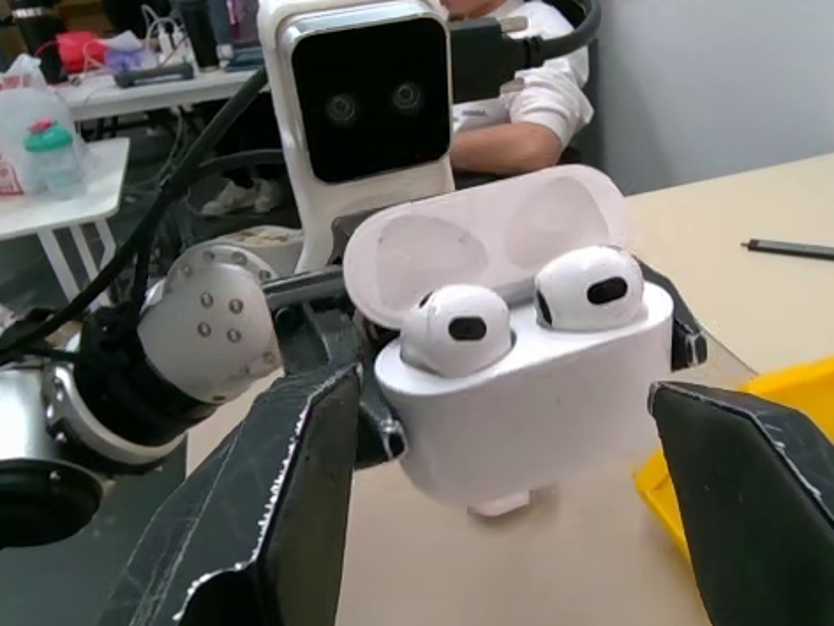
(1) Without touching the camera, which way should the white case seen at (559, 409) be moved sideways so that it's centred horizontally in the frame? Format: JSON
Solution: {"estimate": "left"}
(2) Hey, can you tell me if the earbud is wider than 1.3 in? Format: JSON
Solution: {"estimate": false}
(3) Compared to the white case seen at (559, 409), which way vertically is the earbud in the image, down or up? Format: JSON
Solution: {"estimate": "up"}
